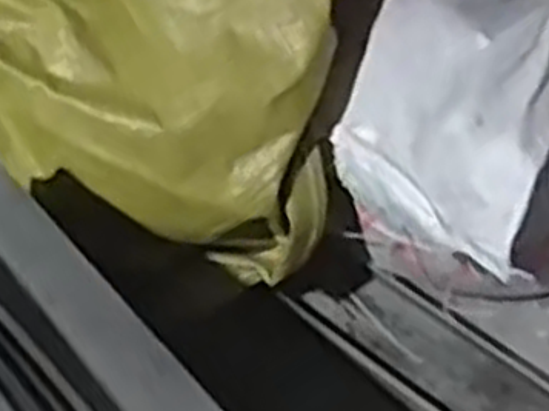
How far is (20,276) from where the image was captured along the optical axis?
79.1 centimetres

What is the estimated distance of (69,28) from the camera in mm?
1003

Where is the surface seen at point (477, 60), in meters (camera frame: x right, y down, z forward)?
(0.185, -0.132, 1.006)

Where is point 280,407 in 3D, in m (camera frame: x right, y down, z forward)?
(0.006, 0.200, 1.106)

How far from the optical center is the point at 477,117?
38.71 inches

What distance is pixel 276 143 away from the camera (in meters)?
0.96

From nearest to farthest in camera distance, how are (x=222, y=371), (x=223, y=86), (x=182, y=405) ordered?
(x=182, y=405), (x=223, y=86), (x=222, y=371)

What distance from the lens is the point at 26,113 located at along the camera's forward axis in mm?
964

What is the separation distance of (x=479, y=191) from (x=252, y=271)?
0.775 ft

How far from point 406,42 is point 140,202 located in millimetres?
294

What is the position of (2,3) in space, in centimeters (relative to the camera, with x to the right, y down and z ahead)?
(-25.1, -18.6, 99.9)

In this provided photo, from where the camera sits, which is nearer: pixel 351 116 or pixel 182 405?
pixel 182 405

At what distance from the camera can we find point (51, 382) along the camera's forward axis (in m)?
0.72

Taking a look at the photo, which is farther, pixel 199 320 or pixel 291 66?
pixel 199 320

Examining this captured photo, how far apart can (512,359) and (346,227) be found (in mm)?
221

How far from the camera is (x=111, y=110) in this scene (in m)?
0.96

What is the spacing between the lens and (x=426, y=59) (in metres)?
1.03

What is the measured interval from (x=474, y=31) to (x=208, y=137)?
0.27m

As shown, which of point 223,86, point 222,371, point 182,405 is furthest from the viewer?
point 222,371

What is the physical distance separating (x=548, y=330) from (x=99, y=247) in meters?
0.48

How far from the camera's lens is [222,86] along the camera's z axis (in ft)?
3.12

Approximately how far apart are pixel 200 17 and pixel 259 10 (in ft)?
0.17

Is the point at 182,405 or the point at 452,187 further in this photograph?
the point at 452,187
